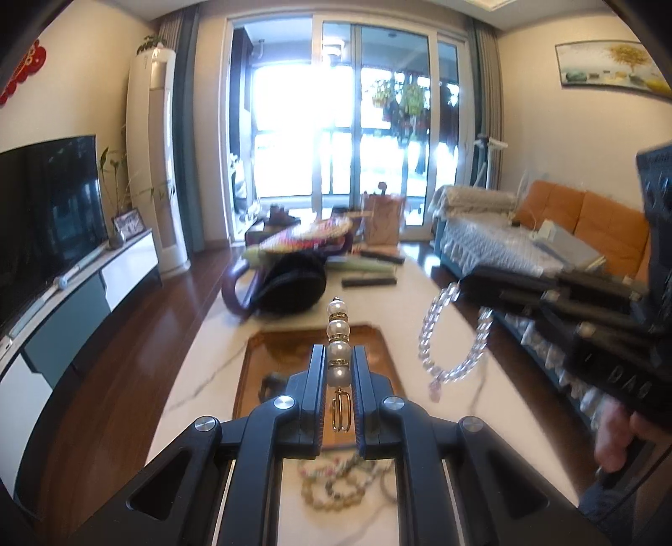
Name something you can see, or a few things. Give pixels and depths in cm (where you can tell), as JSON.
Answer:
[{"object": "paper bag", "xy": [382, 222], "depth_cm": 90.7}, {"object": "dark remote", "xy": [370, 281], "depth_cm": 68.0}, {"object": "sofa", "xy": [588, 227]}, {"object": "pearl bracelet", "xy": [337, 331]}, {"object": "copper tray", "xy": [285, 348], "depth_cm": 46.1}, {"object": "clear crystal bracelet", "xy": [454, 336]}]

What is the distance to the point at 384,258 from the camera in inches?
31.81

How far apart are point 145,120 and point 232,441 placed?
192.4 cm

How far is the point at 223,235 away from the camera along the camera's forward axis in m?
2.08

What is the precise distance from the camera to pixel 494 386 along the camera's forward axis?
0.37 m

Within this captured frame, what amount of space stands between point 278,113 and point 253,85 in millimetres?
594

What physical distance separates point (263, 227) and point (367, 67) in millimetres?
1904

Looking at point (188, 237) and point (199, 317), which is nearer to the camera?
point (199, 317)

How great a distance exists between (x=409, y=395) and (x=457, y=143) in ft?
8.39

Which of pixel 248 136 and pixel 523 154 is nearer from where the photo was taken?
pixel 523 154

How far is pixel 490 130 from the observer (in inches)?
68.11

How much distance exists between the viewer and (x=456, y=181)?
7.098ft

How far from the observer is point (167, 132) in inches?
49.23

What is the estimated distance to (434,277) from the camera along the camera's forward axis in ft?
5.33

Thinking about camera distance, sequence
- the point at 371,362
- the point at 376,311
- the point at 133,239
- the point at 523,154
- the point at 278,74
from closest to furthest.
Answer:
the point at 371,362 < the point at 376,311 < the point at 133,239 < the point at 523,154 < the point at 278,74

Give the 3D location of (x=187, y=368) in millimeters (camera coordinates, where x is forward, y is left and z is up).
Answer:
(397, 271, -153)

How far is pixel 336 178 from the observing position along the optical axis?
265.6 centimetres

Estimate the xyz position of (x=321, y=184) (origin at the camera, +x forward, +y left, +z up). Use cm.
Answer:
(208.3, 12.8, 85.0)
